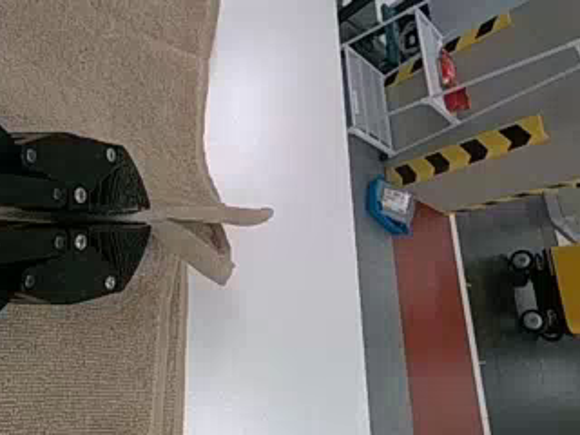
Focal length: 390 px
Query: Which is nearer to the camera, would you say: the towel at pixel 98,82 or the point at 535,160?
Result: The towel at pixel 98,82
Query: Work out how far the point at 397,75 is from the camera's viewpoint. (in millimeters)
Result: 2391 mm
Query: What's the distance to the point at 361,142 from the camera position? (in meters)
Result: 2.200 m
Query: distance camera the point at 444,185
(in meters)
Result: 2.342 m
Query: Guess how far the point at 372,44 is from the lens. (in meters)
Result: 2.578 m
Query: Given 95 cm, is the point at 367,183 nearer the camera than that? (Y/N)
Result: N
